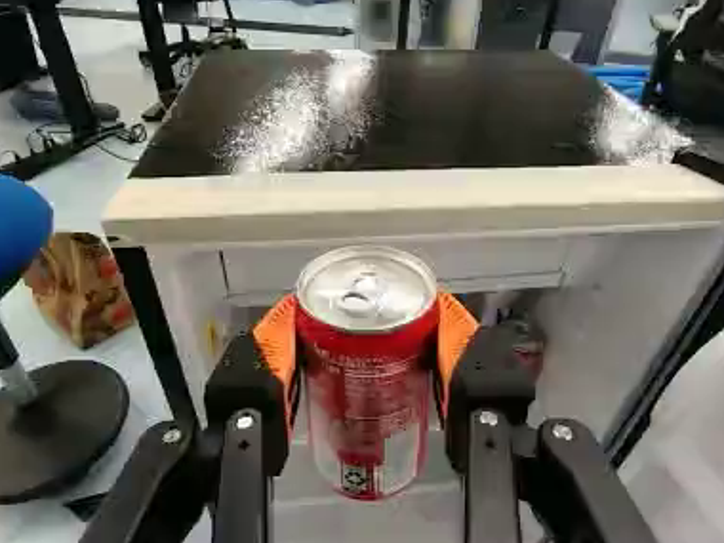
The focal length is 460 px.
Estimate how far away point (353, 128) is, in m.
0.389
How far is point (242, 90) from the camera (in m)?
0.460
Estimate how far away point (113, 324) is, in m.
1.193
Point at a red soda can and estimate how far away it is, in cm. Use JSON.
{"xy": [368, 298], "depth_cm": 17.0}
